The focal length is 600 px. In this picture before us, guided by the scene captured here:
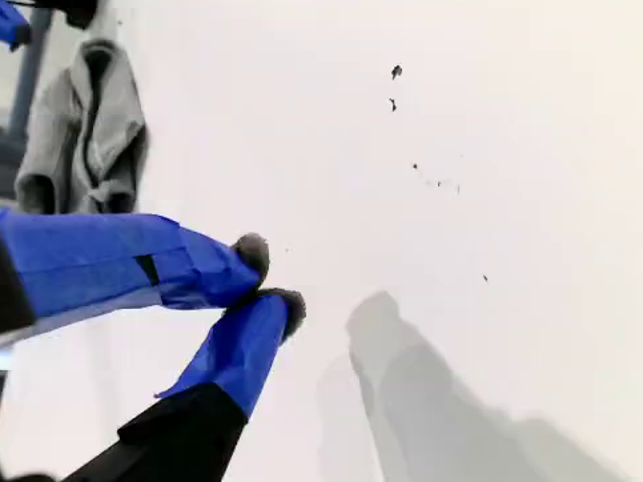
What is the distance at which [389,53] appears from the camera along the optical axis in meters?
0.173

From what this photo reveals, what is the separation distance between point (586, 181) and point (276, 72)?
137 mm

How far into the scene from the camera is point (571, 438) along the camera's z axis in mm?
112

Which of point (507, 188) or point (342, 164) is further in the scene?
point (342, 164)

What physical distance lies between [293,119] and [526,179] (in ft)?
0.330

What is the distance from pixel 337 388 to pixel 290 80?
0.111 m

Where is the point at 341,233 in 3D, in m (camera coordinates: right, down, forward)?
(0.006, -0.002, 0.176)

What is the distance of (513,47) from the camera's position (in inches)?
5.41

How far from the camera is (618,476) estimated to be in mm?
104

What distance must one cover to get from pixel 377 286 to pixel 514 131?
0.053 m

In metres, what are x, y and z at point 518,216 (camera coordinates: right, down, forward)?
(0.042, -0.005, 0.128)

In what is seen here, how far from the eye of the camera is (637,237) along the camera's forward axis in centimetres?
10.8

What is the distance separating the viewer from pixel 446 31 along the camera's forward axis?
156 mm

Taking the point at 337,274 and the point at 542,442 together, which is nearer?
the point at 542,442

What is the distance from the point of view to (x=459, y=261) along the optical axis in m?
0.139

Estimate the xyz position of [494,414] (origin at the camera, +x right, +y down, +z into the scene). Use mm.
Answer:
(36, 36, 126)

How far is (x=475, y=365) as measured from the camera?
13.1 cm

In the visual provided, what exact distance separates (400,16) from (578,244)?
0.295 ft

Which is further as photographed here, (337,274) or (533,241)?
(337,274)

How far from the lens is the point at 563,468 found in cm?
11.2

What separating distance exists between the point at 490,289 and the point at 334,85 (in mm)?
92
